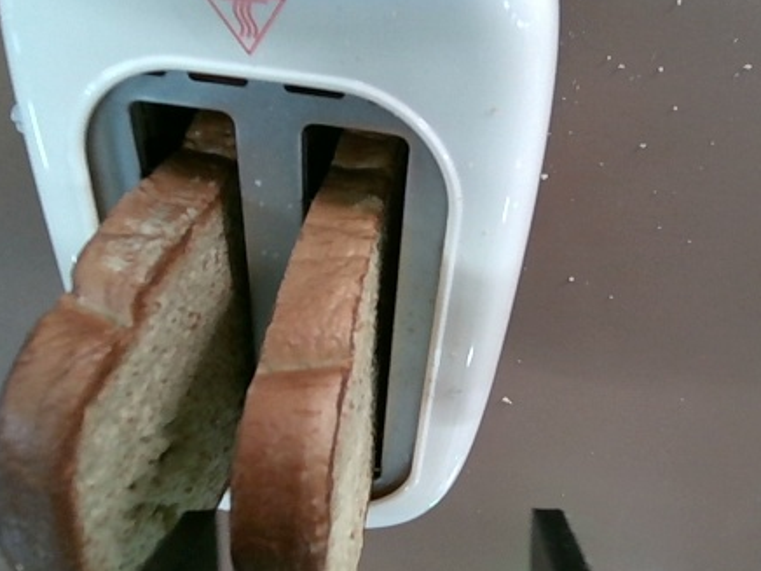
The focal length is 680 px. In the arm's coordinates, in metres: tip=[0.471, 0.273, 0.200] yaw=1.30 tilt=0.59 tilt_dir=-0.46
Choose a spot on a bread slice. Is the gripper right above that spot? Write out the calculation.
Bread slice: at (119, 405)
Going straight down, the gripper lands at: (401, 388)
Gap right in the picture: about -0.052 m
Gap up in the picture: about 0.043 m, ignoring height (the point only appears below the landing spot because of the viewpoint)
Picture right, in the arm's axes = (cos(yaw), sin(yaw)) = (cos(1.30), sin(1.30)) = (0.267, 0.964)
Picture up, in the arm's axes = (-sin(yaw), cos(yaw)) = (-0.964, 0.267)
Move = gap right * picture right + gap up * picture up = -0.052 * (0.267, 0.964) + 0.043 * (-0.964, 0.267) = (-0.055, -0.039) m
Target = tip + move = (0.471, 0.273) + (-0.055, -0.039) = (0.416, 0.234) m
Length of the move = sqrt((-0.055)^2 + (-0.039)^2) = 0.067 m
Lined up (within 0.02 m)? 0.067 >= 0.02, so no
